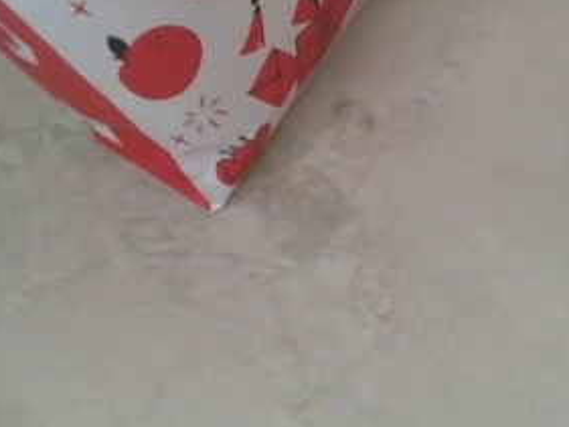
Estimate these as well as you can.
Input: Compute the depth of point 434,300 in camera coordinates. No need to be exact.
Output: About 13 inches from the camera.
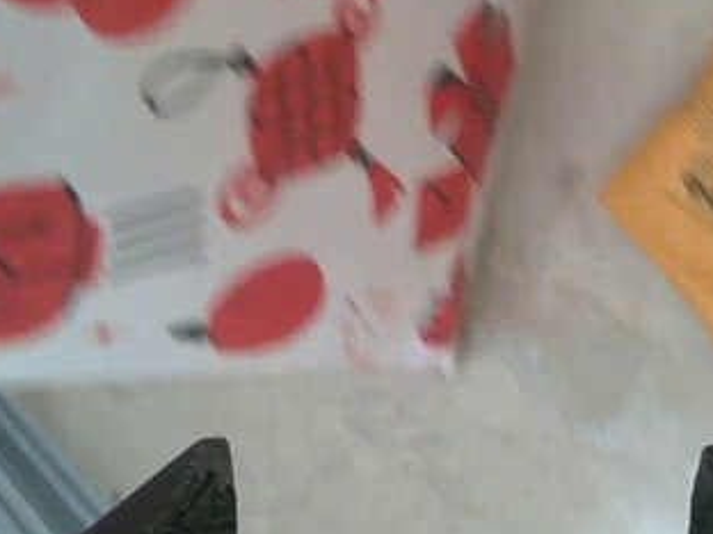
Input: Compute the depth of point 62,170 in camera coordinates. No need to be exact.
Output: About 7 inches from the camera.
